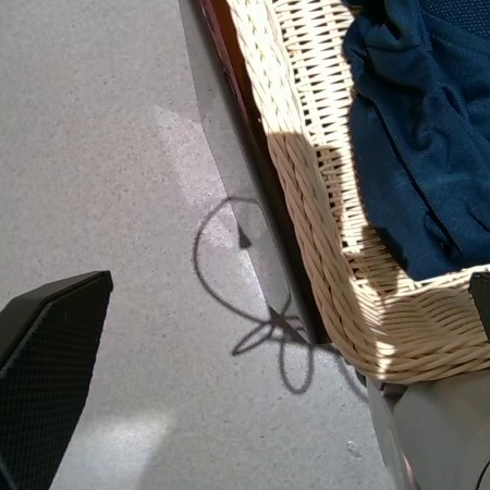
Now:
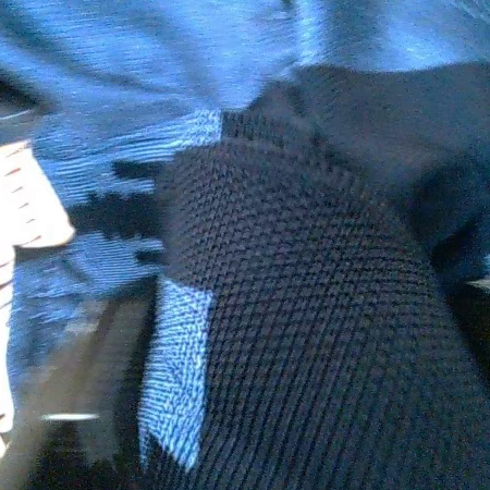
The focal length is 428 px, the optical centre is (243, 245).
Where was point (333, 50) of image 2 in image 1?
out of view
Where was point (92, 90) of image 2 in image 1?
out of view
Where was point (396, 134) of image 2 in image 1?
out of view
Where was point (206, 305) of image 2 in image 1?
out of view
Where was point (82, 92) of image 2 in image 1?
out of view
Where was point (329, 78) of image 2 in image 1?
out of view
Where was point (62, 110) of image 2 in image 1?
out of view
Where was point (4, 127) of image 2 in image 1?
out of view
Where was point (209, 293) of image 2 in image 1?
out of view
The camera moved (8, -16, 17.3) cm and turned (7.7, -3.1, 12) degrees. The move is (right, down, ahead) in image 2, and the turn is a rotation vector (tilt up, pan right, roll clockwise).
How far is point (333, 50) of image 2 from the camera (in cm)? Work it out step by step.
Match in image 1: out of view, so can't triangulate
Depth by eye ≈ 10.1 cm
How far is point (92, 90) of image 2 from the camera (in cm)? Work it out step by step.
Match in image 1: out of view, so can't triangulate
Depth by eye ≈ 12.0 cm
